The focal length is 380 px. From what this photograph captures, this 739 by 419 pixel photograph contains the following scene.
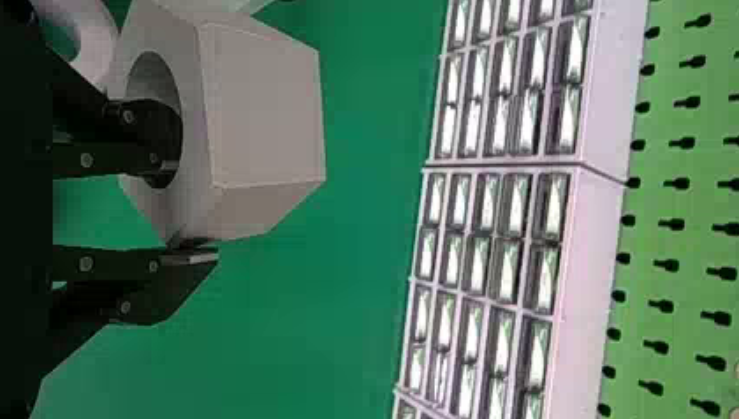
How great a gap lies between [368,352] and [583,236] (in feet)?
1.02

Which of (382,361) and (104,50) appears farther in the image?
(382,361)

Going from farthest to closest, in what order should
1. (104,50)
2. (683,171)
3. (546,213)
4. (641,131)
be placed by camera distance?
(641,131) → (683,171) → (546,213) → (104,50)

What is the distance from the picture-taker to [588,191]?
418 mm

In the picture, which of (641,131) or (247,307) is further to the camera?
(641,131)

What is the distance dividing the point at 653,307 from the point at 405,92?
42.0cm

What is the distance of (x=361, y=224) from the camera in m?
0.50

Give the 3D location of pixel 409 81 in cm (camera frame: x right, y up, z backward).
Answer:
(5.6, 18.0, -53.8)

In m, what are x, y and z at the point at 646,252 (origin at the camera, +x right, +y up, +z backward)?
(0.348, -0.054, -0.470)

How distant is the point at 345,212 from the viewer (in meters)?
0.48

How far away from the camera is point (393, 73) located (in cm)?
51.8

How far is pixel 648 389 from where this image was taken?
0.46m

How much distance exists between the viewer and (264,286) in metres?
0.42

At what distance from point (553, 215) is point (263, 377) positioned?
36.9 centimetres

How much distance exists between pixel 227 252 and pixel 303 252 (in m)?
0.09

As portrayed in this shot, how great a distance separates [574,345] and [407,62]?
0.42m

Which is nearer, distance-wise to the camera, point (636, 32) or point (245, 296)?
point (245, 296)

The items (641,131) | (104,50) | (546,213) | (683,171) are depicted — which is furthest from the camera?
(641,131)

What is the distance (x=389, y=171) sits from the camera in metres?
0.53

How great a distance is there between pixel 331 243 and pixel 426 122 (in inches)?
9.33

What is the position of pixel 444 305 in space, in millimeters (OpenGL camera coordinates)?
(100, -128, -504)

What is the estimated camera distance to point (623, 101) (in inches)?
18.40

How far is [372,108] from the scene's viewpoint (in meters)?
0.50
